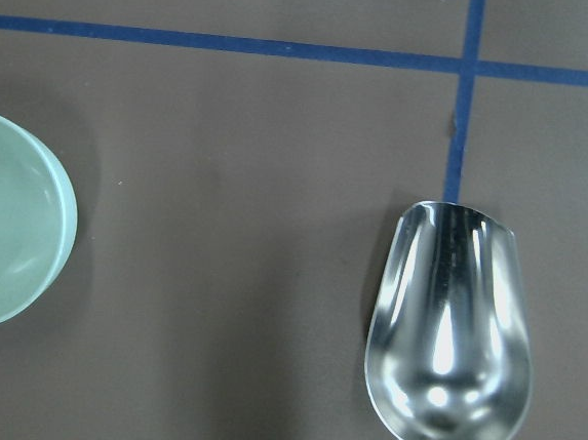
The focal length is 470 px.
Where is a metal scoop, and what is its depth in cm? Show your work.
Pixel: (447, 358)
Edge pixels: (371, 321), (524, 321)
Size in the image = 524 - 371 = 153 px
Actual size ~ 9.4 cm
Distance = focal length * actual size / size in the image = 470 * 9.4 / 153 = 28.9 cm
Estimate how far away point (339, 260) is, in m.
0.322
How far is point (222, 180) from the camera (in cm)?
32.8
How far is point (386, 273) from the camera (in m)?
0.307
